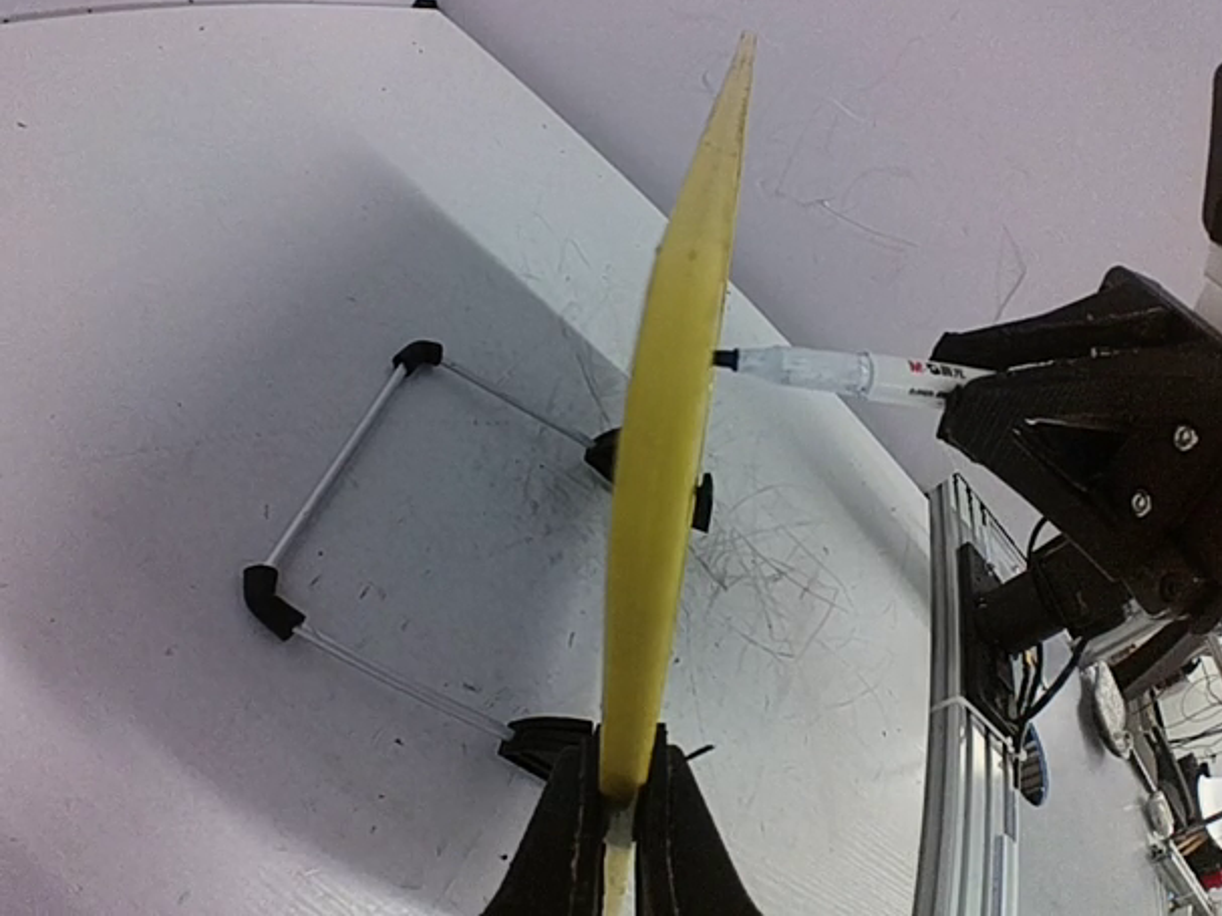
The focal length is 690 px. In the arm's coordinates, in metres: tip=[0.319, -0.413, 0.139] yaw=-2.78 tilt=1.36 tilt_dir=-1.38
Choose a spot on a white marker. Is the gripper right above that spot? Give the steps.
White marker: pixel (870, 377)
Going straight down, the gripper lands at: (350, 862)
Gap right in the image ≈ 0.031 m
Gap up in the image ≈ 0.075 m
Image right, in the arm's axes = (cos(yaw), sin(yaw)) = (cos(-2.78), sin(-2.78)) = (-0.935, -0.354)
Image up, in the arm's axes = (-sin(yaw), cos(yaw)) = (0.354, -0.935)
Move = gap right · image right + gap up · image up = 0.031 · (-0.935, -0.354) + 0.075 · (0.354, -0.935) = (-0.002, -0.081) m
New position = tip + move = (0.319, -0.413) + (-0.002, -0.081) = (0.317, -0.494) m
Distance to move = √((-0.002)² + (-0.081)²) = 0.081 m
Lined up (within 0.02 m)? 0.081 ≥ 0.02, so no
